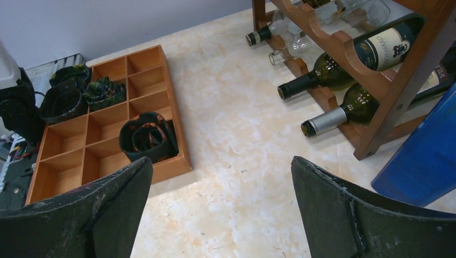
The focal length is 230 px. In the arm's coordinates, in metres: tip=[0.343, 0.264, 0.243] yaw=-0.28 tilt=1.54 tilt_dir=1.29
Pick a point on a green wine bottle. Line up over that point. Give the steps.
Green wine bottle: pixel (382, 45)
Spot straight below the gripper: (243, 244)
Error right in the picture ≈ 0.264 m
Error up in the picture ≈ 0.289 m
Picture right, in the arm's axes = (cos(yaw), sin(yaw)) = (cos(-0.28), sin(-0.28)) = (0.961, -0.276)
Picture up, in the arm's axes = (-sin(yaw), cos(yaw)) = (0.276, 0.961)
Move = error right * picture right + error up * picture up = 0.264 * (0.961, -0.276) + 0.289 * (0.276, 0.961) = (0.333, 0.205) m
Goal = tip + move = (0.343, 0.264) + (0.333, 0.205) = (0.676, 0.469) m
Length of the move = sqrt(0.333^2 + 0.205^2) = 0.391 m
Lined up to begin with (within 0.02 m)? 0.391 >= 0.02, so no
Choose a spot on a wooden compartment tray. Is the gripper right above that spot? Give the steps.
Wooden compartment tray: pixel (81, 155)
Spot straight below the gripper: (243, 244)
Error right in the picture ≈ -0.293 m
Error up in the picture ≈ 0.155 m
Picture right, in the arm's axes = (cos(yaw), sin(yaw)) = (cos(-0.28), sin(-0.28)) = (0.961, -0.276)
Picture up, in the arm's axes = (-sin(yaw), cos(yaw)) = (0.276, 0.961)
Move = error right * picture right + error up * picture up = -0.293 * (0.961, -0.276) + 0.155 * (0.276, 0.961) = (-0.239, 0.230) m
Goal = tip + move = (0.343, 0.264) + (-0.239, 0.230) = (0.104, 0.494) m
Length of the move = sqrt((-0.239)^2 + 0.230^2) = 0.332 m
Lined up (within 0.02 m)? 0.332 >= 0.02, so no
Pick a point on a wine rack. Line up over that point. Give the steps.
Wine rack: pixel (393, 87)
Spot straight below the gripper: (243, 244)
Error right in the picture ≈ 0.182 m
Error up in the picture ≈ 0.119 m
Picture right, in the arm's axes = (cos(yaw), sin(yaw)) = (cos(-0.28), sin(-0.28)) = (0.961, -0.276)
Picture up, in the arm's axes = (-sin(yaw), cos(yaw)) = (0.276, 0.961)
Move = error right * picture right + error up * picture up = 0.182 * (0.961, -0.276) + 0.119 * (0.276, 0.961) = (0.208, 0.064) m
Goal = tip + move = (0.343, 0.264) + (0.208, 0.064) = (0.551, 0.328) m
Length of the move = sqrt(0.208^2 + 0.064^2) = 0.218 m
Lined up to begin with (within 0.02 m)? 0.218 >= 0.02, so no
